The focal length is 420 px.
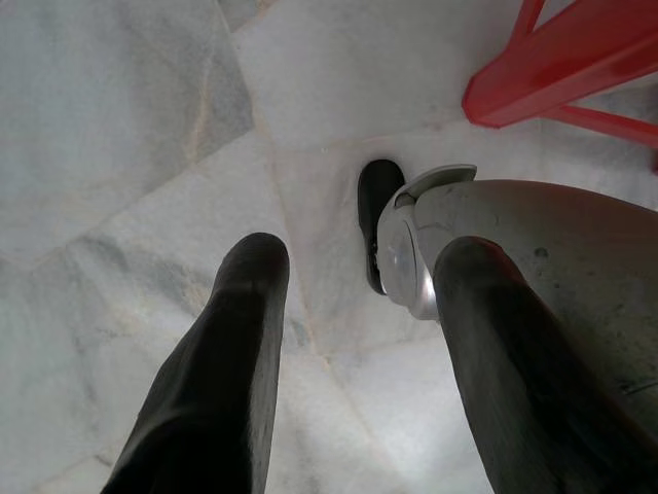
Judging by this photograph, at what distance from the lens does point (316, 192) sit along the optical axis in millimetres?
626

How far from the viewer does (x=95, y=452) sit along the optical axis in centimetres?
72.2

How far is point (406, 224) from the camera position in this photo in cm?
29.9

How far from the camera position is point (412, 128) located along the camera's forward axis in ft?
1.988

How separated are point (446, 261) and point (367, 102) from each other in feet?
1.791

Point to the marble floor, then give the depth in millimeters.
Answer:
(123, 153), 627 millimeters

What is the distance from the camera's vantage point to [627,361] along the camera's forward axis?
0.298 feet

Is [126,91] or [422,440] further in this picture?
[422,440]

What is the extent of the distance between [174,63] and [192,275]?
0.314 metres

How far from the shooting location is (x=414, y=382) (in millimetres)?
675

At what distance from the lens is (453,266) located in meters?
0.095

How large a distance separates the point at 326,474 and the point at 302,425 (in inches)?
3.97

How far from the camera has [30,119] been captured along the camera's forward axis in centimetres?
62.5

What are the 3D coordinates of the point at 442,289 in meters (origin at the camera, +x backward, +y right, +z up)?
(-0.098, 0.026, -0.009)

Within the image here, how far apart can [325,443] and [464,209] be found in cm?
61.0

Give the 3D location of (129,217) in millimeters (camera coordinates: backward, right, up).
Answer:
(-644, -313, 49)

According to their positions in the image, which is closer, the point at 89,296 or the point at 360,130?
the point at 360,130
